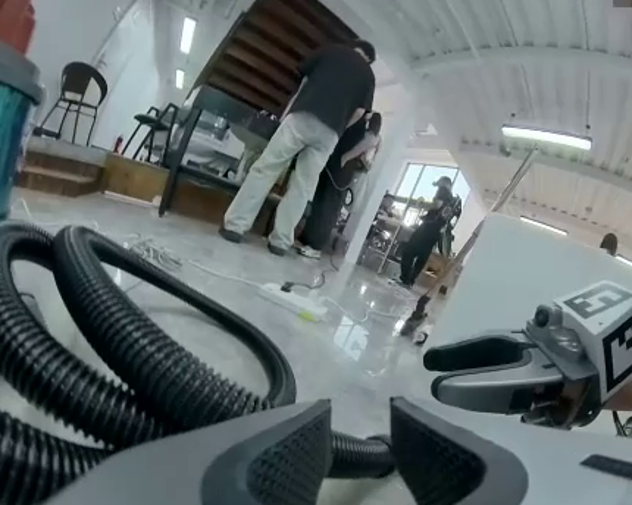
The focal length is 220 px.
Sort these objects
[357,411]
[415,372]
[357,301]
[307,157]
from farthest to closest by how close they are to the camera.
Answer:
[307,157] > [357,301] > [415,372] > [357,411]

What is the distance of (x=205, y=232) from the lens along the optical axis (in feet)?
4.509

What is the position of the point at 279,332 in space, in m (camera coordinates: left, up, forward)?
(0.094, -0.196, 0.535)

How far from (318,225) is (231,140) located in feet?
4.747

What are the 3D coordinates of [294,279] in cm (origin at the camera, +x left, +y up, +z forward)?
(10.5, -13.0, 108.3)

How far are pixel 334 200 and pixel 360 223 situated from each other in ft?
3.123

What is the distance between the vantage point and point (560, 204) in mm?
2927

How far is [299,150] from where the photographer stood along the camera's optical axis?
1.451 m

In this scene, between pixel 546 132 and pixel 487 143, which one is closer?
pixel 546 132

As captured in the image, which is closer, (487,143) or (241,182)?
(241,182)

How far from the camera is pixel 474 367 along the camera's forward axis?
0.565 feet

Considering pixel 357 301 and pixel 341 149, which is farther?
pixel 341 149

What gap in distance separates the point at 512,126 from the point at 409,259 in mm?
2303

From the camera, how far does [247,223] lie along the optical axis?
1.489 meters

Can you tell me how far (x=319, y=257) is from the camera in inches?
83.33

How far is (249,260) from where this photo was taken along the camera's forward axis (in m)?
1.114

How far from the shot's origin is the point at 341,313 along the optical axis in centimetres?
82.9

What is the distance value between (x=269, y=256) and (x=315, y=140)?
0.791m

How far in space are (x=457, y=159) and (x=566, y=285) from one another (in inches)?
170.44

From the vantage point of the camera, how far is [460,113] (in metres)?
2.874

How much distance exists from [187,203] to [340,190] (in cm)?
127.1

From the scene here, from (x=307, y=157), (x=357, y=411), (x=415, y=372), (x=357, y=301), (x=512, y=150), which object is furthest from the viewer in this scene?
(x=512, y=150)

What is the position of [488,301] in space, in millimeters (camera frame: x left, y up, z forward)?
(-556, -145, 573)
